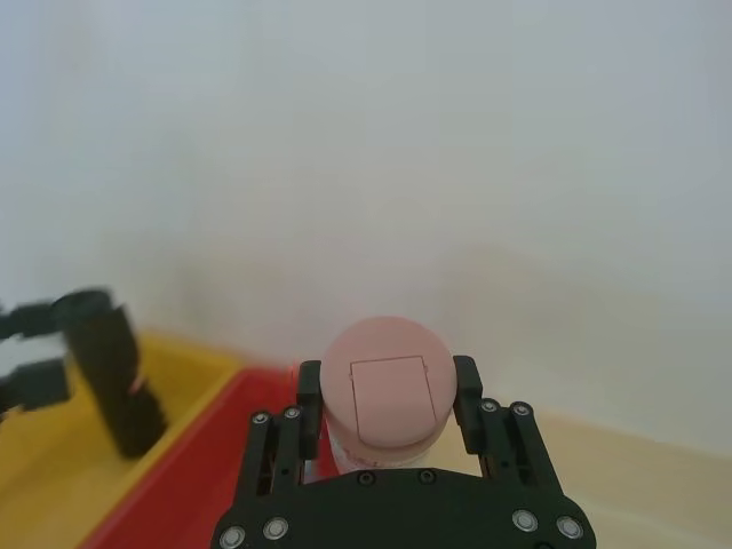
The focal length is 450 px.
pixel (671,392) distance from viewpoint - 0.306 m
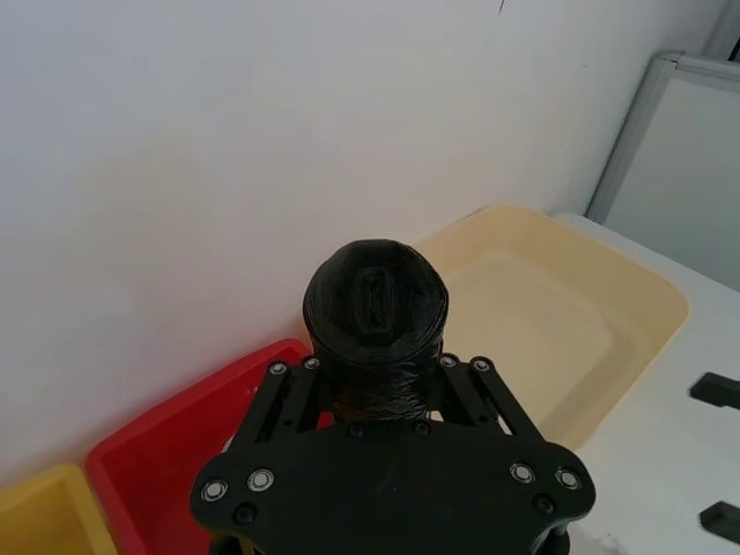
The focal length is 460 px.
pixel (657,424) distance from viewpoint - 0.465 m
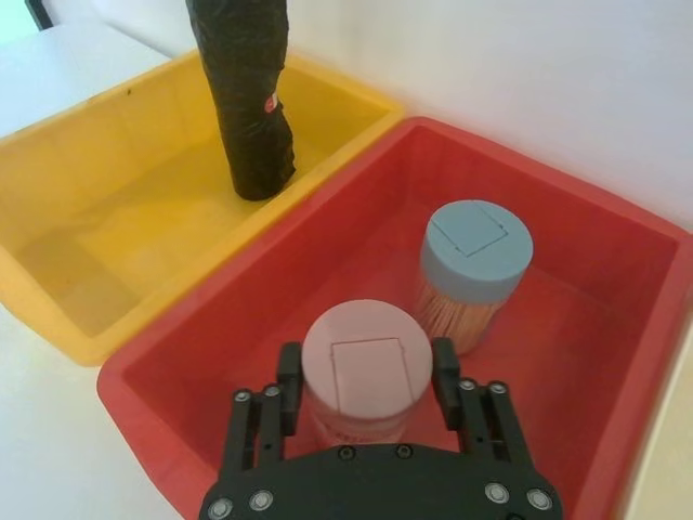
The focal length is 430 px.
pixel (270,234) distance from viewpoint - 0.224 m
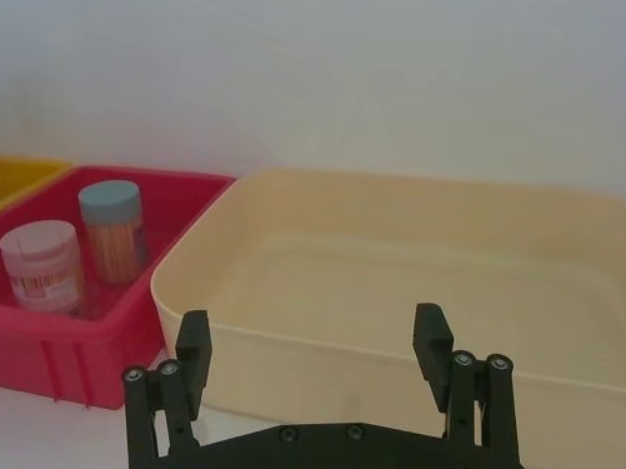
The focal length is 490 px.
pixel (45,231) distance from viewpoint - 0.336 m
